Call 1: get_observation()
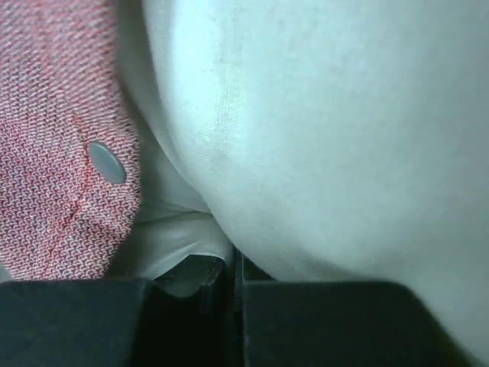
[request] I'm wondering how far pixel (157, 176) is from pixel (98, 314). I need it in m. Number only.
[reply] 0.076
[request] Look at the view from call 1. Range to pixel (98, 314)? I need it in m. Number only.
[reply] 0.032
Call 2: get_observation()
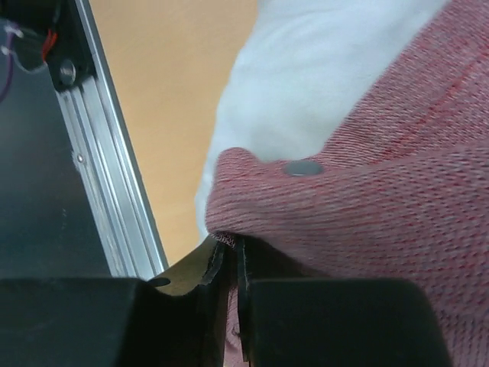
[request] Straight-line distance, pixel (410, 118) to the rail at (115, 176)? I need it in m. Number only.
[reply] 0.318
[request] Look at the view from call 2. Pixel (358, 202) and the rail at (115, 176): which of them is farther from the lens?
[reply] rail at (115, 176)
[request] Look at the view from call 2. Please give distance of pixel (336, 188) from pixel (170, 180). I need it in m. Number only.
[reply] 0.247
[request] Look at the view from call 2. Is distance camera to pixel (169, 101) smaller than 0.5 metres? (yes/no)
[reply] Yes.
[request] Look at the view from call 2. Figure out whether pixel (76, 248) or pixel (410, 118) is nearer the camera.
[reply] pixel (410, 118)
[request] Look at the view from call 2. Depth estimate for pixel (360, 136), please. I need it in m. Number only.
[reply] 0.148
